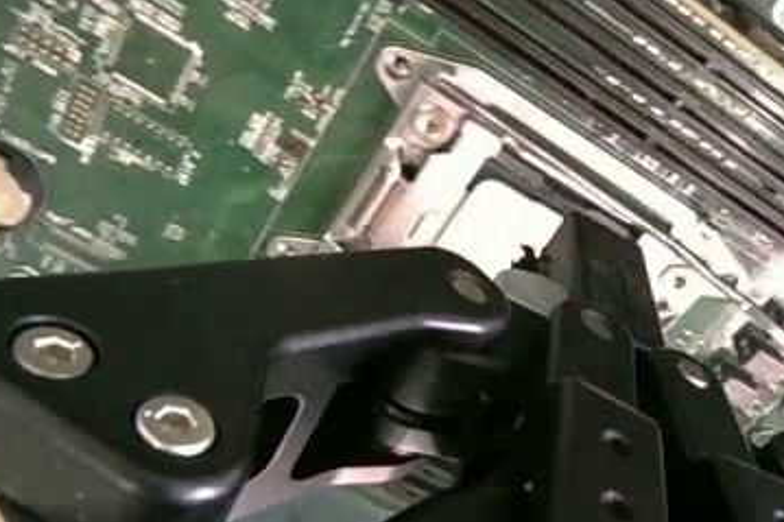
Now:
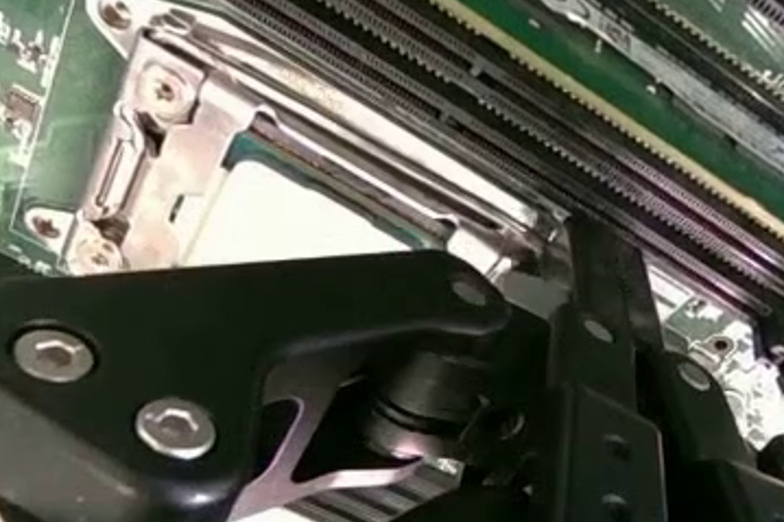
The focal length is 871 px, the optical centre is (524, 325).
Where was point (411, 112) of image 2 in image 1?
[620, 138]
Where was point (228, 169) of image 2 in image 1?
[469, 190]
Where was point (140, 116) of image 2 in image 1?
[399, 150]
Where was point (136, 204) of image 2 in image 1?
[383, 224]
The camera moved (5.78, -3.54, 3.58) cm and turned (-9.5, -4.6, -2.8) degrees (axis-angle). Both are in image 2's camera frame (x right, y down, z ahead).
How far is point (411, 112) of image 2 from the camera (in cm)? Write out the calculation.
Match in image 1: (620, 138)
Lens distortion: small
Without the rotation = (620, 138) rotated by (9.5, 4.6, 2.8) degrees = (712, -17)
Shift in x = 712 − 411 = 301 px
Pixels from centre = 712 − 524 = 188 px
Depth = (focal length × move right − pixels from centre × move ahead) / shift = (871 × 5.78 − 188 × 3.58) / 301 = (5034.38 − 673.04) / 301 = 4361.34 / 301 = 14.5 cm
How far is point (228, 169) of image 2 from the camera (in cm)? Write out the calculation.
Match in image 1: (469, 190)
Lens distortion: small
Without the rotation = (469, 190) rotated by (9.5, 4.6, 2.8) degrees = (549, 36)
Shift in x = 549 − 228 = 321 px
Pixels from centre = 549 − 524 = 25 px
Depth = (focal length × move right − pixels from centre × move ahead) / shift = (871 × 5.78 − 25 × 3.58) / 321 = (5034.38 − 89.5) / 321 = 4944.88 / 321 = 15.4 cm
